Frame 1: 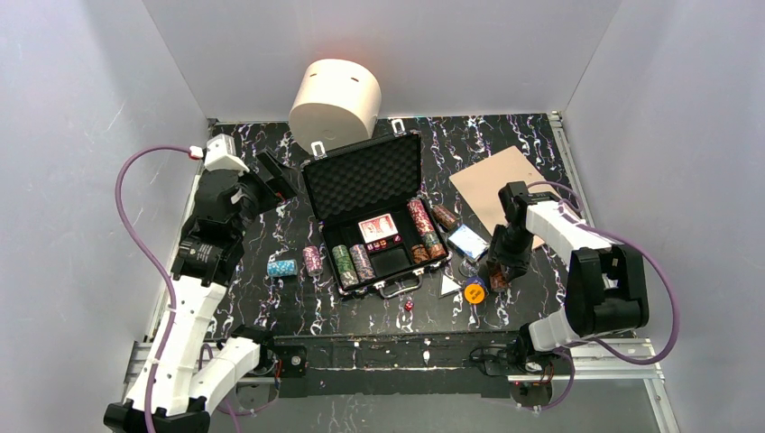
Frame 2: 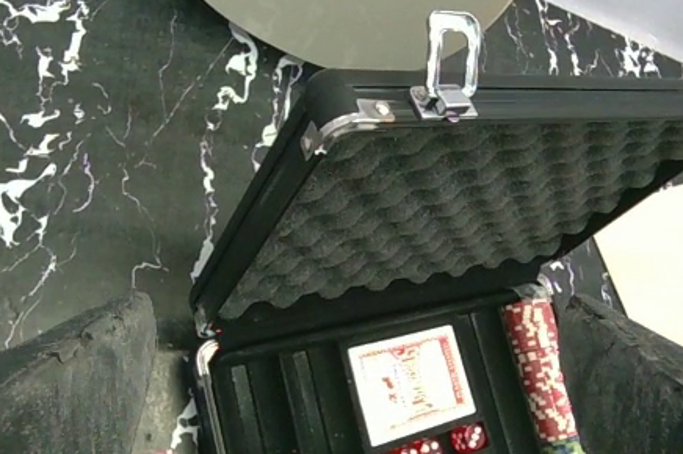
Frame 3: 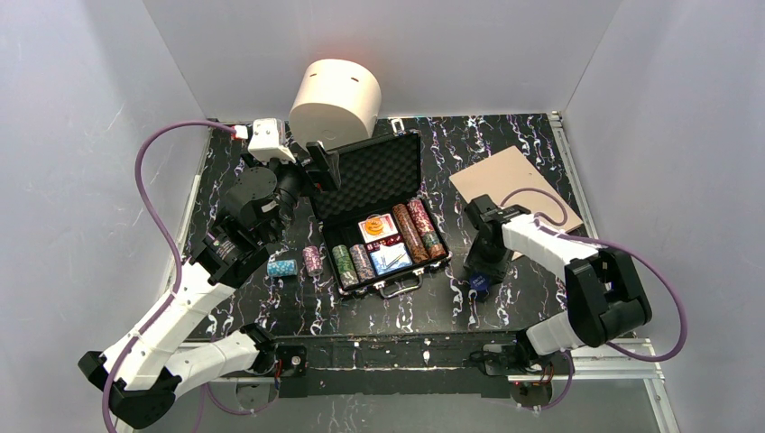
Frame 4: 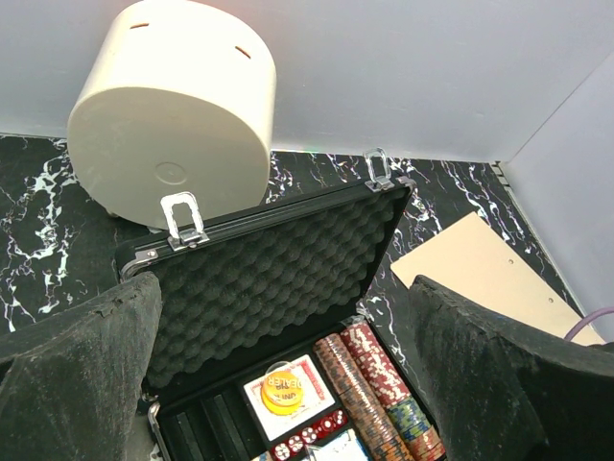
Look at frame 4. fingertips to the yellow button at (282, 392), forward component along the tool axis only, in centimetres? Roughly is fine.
8 cm along the approach axis.
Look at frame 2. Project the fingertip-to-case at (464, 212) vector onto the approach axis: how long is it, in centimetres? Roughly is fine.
18 cm.
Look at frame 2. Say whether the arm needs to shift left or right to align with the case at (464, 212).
Right, no doubt.
